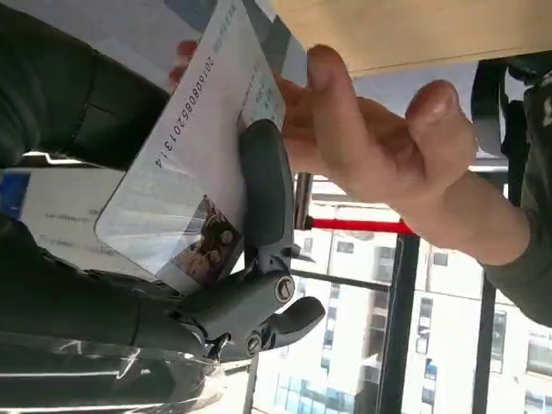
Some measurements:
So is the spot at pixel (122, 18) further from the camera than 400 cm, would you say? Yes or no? No
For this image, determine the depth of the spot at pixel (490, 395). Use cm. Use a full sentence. The range from the camera to the spot at pixel (490, 395) is 293.0 cm.
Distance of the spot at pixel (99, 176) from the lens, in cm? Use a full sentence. From the lens, the spot at pixel (99, 176) is about 413.3 cm away.
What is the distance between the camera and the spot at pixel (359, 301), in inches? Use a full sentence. From where the picture was taken, the spot at pixel (359, 301) is about 142.1 in away.
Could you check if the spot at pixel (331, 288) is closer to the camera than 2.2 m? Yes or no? No
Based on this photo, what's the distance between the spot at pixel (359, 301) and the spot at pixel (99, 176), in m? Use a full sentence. The straight-line distance between the spot at pixel (359, 301) and the spot at pixel (99, 176) is 3.107 m.
